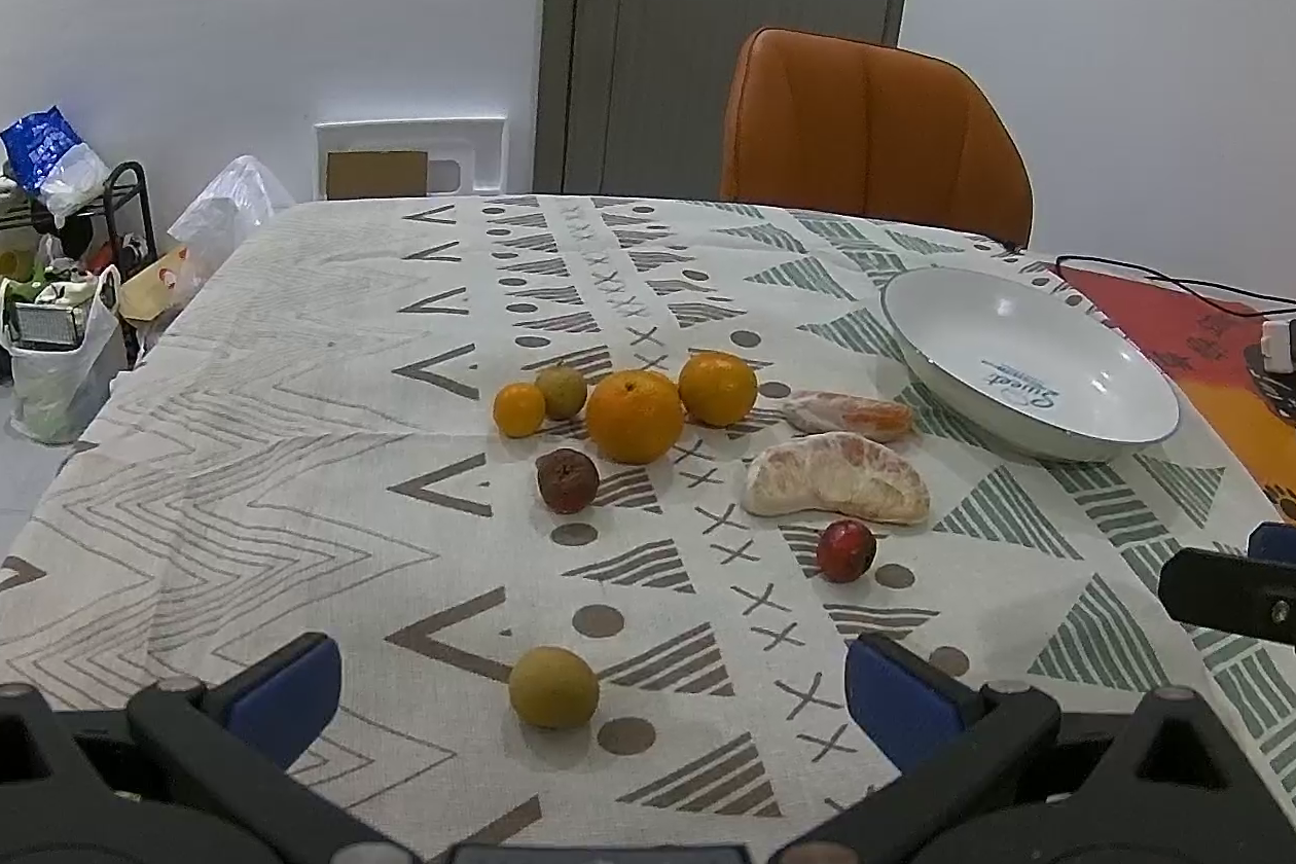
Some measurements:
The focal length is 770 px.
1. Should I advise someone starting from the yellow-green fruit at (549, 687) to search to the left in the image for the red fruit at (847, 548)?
No.
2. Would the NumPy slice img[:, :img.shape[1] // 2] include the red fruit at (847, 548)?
No.
